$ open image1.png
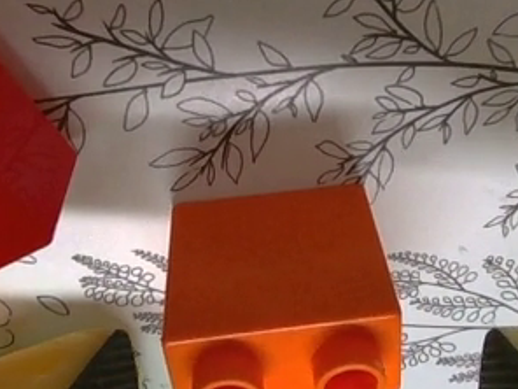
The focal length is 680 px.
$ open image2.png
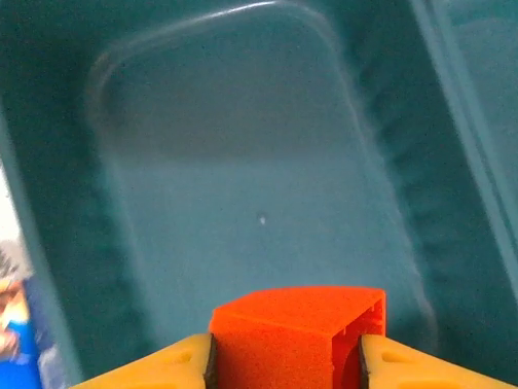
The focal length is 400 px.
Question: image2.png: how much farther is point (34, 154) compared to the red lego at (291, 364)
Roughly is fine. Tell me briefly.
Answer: Around 8 cm deeper.

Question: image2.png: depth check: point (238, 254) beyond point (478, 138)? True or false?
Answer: true

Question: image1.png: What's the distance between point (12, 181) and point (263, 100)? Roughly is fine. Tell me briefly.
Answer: ~4 cm

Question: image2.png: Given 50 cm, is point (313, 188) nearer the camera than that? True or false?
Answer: true

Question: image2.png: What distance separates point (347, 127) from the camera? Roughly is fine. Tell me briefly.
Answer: Depth: 21 cm.

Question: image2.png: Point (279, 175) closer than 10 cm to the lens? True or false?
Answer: false

